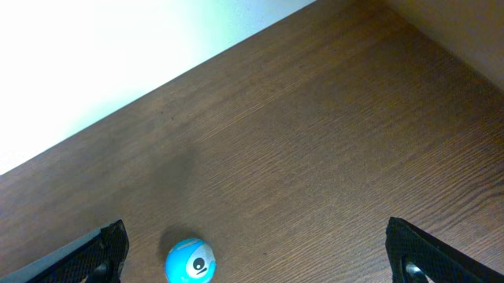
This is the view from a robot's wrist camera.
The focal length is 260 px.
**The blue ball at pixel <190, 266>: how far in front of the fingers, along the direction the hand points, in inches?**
Roughly 4.9 in ahead of the tips.

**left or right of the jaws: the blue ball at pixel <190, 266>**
That's left.

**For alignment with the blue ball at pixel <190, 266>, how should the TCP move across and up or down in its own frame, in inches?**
Shift 2.6 in left and 6.7 in down.

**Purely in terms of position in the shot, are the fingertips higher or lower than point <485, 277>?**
The fingertips are higher in the shot.

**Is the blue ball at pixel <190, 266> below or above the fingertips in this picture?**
The blue ball at pixel <190, 266> appears below the fingertips in the picture.

